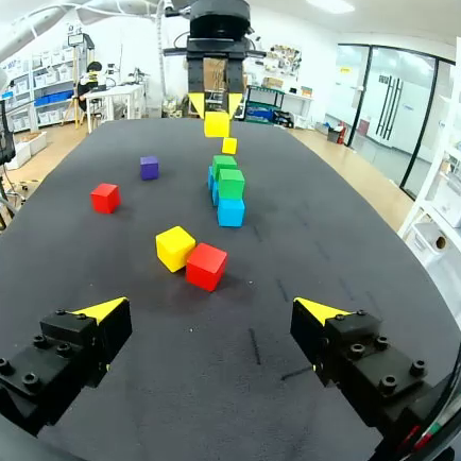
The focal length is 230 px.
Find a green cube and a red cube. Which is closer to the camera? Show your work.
Green cube: at (232, 182), depth ≈ 27.6 cm
Red cube: at (206, 262), depth ≈ 20.3 cm
Comparison: 20.3 < 27.6
Closer to the camera: red cube
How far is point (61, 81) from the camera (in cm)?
281.6
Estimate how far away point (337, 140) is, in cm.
385.3
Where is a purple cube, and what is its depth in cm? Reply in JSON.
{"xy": [147, 161], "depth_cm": 35.8}
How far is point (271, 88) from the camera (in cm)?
375.1
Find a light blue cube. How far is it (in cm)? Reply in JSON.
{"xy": [232, 208], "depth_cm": 28.1}
